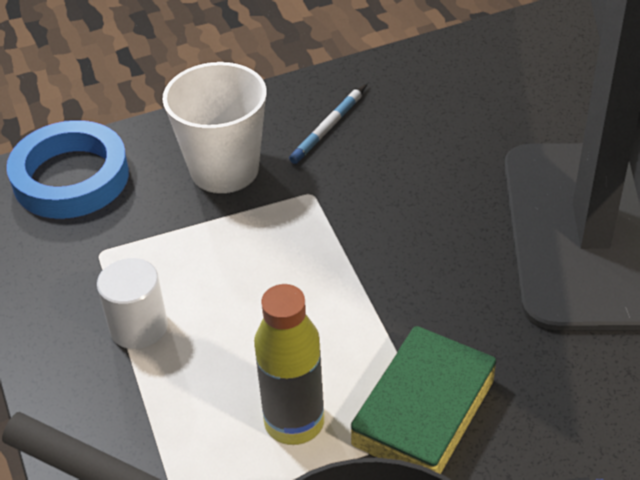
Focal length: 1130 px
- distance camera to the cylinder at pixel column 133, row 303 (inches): 34.6
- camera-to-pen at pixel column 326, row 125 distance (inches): 42.9
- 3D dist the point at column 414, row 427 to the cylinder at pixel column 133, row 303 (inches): 9.3
